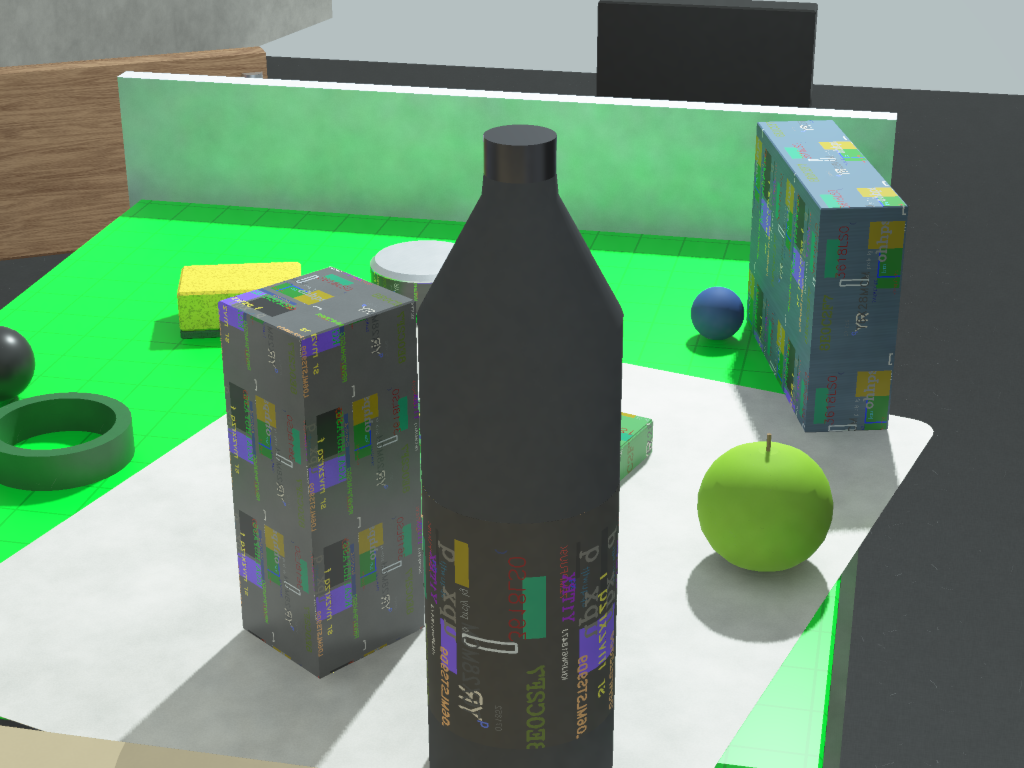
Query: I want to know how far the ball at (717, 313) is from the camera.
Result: Roughly 130.2 cm
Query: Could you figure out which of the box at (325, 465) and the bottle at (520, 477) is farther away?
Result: The box
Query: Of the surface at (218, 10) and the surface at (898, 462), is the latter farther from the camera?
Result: No
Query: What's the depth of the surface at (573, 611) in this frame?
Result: Roughly 77.6 cm
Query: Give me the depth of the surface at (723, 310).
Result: Roughly 130.2 cm
